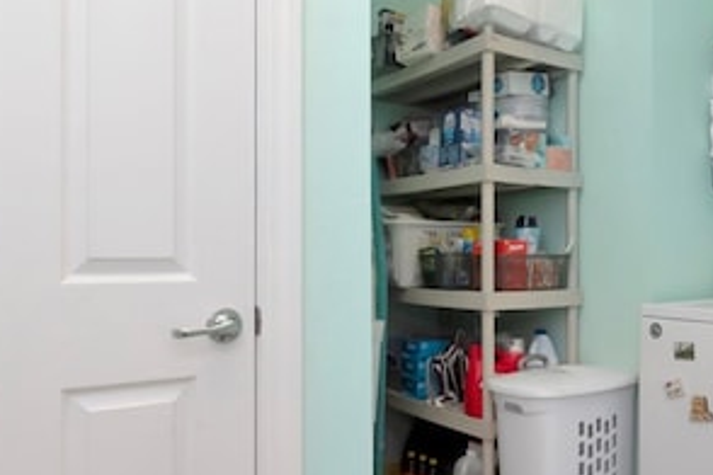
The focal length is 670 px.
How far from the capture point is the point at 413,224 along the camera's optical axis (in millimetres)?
2659

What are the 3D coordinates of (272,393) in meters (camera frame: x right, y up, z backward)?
(-0.15, -0.31, -1.36)

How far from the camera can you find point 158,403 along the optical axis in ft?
4.26

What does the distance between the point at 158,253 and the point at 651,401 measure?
4.92ft

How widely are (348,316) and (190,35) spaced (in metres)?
0.62

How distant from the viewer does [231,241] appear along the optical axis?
1355 millimetres

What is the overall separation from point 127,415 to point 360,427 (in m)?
0.46

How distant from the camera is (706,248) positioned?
7.30 feet

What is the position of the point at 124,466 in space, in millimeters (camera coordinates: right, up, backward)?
(-399, -410, -1274)

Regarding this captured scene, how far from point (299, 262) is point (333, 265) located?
83mm

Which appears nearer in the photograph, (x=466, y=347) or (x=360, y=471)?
(x=360, y=471)

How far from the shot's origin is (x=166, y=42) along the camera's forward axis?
52.0 inches

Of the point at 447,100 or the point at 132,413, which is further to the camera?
the point at 447,100

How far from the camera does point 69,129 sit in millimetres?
1258

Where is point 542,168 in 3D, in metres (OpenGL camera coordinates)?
(0.67, 0.25, -2.35)

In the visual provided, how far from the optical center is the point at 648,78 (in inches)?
84.4

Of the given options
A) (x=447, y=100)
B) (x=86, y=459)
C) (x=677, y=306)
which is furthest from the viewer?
(x=447, y=100)

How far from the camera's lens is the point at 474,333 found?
107 inches

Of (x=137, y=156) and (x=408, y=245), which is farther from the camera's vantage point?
(x=408, y=245)

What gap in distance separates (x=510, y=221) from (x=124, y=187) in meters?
1.81

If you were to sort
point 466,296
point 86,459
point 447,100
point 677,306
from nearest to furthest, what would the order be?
1. point 86,459
2. point 677,306
3. point 466,296
4. point 447,100

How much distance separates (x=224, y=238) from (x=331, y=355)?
322mm

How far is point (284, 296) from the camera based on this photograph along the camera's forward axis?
4.51ft
